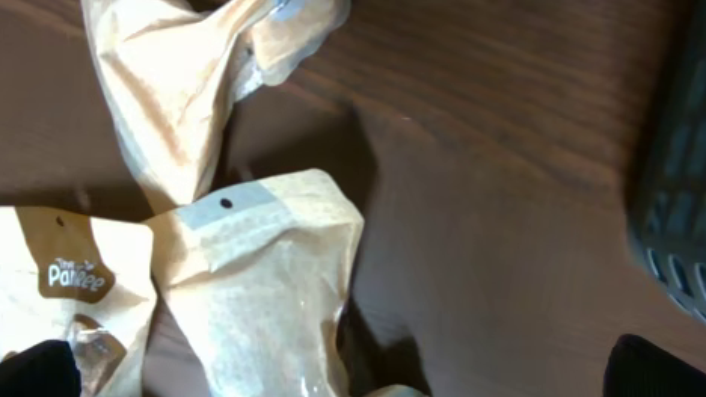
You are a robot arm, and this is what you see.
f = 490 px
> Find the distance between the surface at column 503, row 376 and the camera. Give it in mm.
320 mm
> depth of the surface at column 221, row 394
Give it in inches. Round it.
13 in
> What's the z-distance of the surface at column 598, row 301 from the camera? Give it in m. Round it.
0.32 m
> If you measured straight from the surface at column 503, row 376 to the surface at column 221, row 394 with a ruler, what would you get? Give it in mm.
184 mm
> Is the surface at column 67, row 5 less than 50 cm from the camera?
yes
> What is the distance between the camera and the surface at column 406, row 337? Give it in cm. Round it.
32 cm
